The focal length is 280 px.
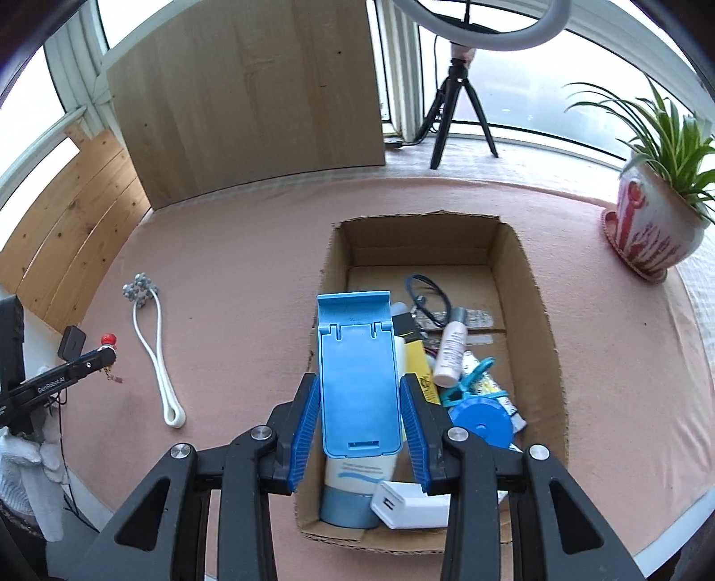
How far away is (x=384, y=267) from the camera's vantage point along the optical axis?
0.267 m

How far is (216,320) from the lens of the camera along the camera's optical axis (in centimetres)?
27.2

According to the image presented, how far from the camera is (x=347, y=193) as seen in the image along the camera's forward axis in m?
0.356

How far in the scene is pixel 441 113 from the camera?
1.071ft

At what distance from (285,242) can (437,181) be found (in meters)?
0.225

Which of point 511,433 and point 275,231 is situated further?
point 275,231

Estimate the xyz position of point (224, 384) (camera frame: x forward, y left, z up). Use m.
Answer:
(0.231, 0.127, -0.071)

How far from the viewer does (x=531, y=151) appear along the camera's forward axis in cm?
39.1

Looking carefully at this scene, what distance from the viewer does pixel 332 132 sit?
0.354 meters

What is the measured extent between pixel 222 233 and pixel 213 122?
208 mm

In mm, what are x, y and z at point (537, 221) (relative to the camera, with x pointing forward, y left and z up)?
(287, -229, 114)

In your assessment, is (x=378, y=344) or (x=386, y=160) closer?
(x=378, y=344)

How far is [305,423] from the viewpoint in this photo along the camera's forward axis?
8.8 cm

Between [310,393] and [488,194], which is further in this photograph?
[488,194]

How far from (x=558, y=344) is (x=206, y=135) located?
0.578 m

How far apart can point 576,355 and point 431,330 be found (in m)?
0.145

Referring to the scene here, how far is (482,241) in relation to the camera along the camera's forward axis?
0.234m

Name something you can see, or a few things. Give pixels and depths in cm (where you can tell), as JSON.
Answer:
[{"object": "small bottle", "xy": [452, 348], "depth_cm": 18.8}, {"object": "blue phone stand", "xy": [358, 375], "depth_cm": 11.6}, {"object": "white charger", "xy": [409, 508], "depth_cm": 11.7}, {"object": "potted plant", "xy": [652, 223]}]
